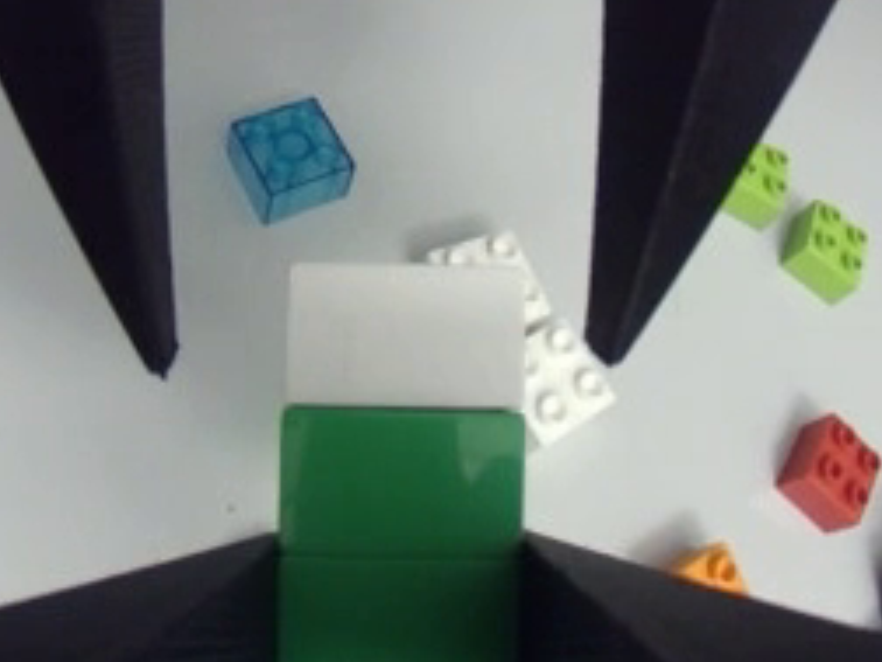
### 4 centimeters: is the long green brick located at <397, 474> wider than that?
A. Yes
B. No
B. No

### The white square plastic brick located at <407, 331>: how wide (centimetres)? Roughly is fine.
2 centimeters

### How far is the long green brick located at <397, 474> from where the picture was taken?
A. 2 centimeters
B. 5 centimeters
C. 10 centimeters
C. 10 centimeters

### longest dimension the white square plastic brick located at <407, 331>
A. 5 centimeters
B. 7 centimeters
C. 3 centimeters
C. 3 centimeters

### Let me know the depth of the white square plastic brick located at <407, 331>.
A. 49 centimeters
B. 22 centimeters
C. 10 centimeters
C. 10 centimeters

